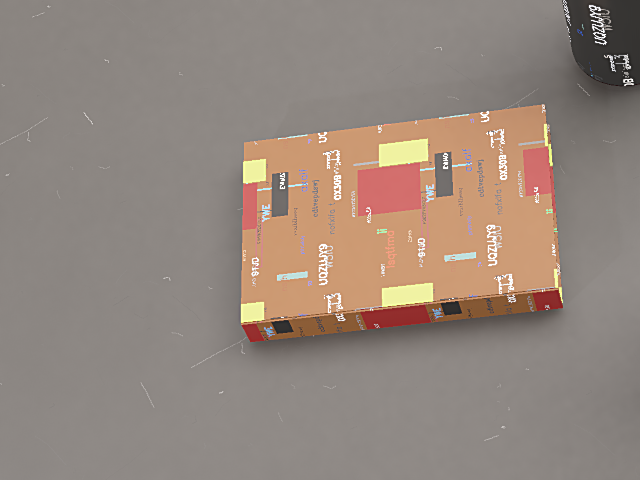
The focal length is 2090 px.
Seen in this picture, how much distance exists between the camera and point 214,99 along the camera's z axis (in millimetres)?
1281

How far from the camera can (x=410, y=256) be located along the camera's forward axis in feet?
3.83

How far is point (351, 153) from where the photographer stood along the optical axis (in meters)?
1.21

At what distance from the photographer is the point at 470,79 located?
1247mm

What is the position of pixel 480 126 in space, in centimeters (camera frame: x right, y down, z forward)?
(9.2, -6.5, 120.1)

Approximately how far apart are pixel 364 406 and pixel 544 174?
16.6 centimetres

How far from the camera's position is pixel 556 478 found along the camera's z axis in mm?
1104

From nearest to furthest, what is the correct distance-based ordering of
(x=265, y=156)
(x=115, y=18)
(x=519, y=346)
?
(x=519, y=346)
(x=265, y=156)
(x=115, y=18)

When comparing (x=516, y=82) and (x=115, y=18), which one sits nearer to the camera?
(x=516, y=82)

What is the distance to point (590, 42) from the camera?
118.9 cm

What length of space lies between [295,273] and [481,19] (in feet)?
0.69

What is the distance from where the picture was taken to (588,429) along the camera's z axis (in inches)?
43.88

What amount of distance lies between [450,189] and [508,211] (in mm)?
37

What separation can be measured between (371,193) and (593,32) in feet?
0.51

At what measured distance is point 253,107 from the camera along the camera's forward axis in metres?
1.27

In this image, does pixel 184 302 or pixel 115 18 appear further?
pixel 115 18

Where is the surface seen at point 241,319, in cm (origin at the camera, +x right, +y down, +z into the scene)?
(-4.4, 4.4, 117.1)
